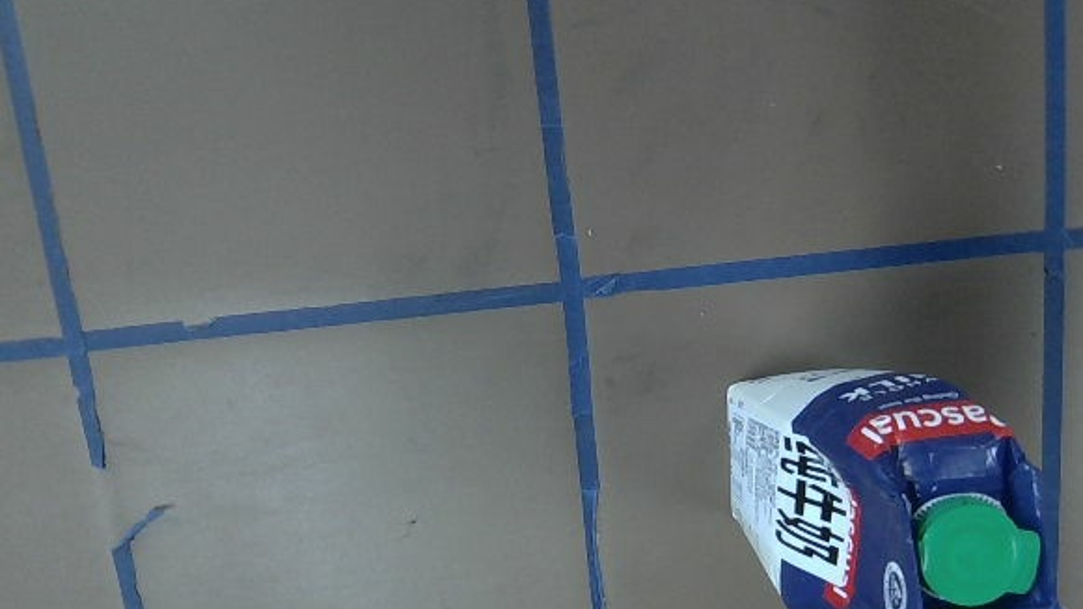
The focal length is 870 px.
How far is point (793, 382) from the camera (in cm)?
36.9
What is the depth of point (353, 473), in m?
0.440
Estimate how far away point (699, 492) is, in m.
0.446
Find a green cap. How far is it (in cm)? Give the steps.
Location: (979, 559)
Edge pixels: (919, 556), (1039, 540)
Span in pixels = √((1039 − 919)² + (556 − 540)²) = 121 px
Actual span ≈ 3.5 cm
Distance from the camera = focal length × actual span ÷ span in pixels = 870 × 3.5 ÷ 121 = 25.2 cm
